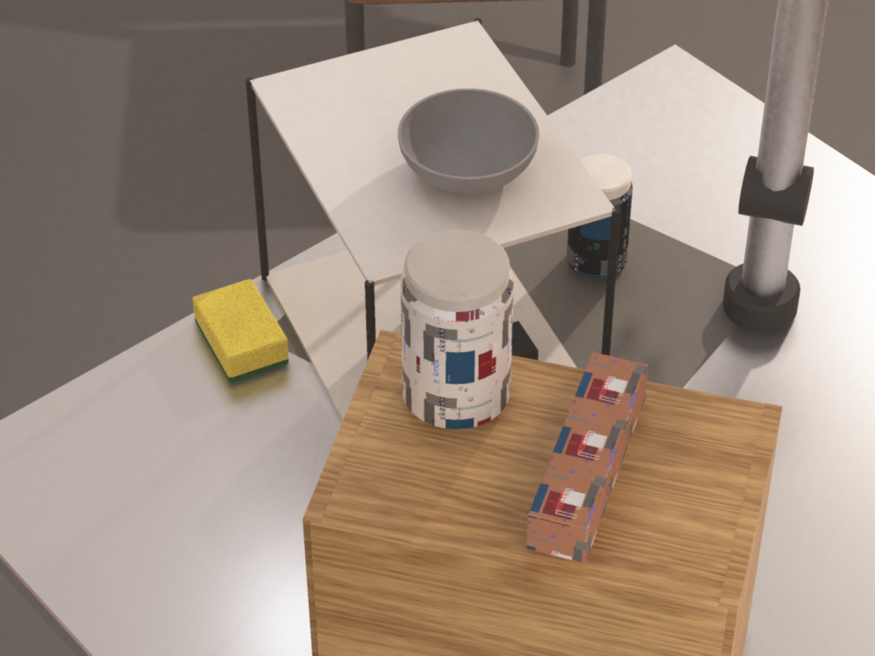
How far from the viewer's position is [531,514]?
1618 millimetres

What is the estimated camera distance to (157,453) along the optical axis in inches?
82.75

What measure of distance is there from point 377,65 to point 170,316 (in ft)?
4.902

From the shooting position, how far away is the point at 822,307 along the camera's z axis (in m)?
2.241

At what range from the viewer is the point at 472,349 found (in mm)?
1665

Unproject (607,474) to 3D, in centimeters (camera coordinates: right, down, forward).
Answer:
(12.6, 10.9, 164.6)

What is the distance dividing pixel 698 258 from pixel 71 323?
1500mm

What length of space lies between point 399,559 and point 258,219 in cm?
63.4

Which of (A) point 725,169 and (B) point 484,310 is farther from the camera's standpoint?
(A) point 725,169

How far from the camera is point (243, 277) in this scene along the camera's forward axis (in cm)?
360.0

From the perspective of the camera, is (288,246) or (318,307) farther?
(288,246)

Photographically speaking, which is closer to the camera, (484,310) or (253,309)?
(484,310)

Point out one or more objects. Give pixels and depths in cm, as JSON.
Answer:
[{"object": "sponge", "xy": [240, 330], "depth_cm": 217.0}, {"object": "jar", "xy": [456, 329], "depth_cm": 164.7}]

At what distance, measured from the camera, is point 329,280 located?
2.261 meters

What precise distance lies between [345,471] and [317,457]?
399 mm

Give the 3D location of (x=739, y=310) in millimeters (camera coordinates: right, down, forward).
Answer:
(301, -17, 2203)

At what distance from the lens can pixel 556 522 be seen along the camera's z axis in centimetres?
161.4

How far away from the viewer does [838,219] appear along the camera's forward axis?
2336 millimetres
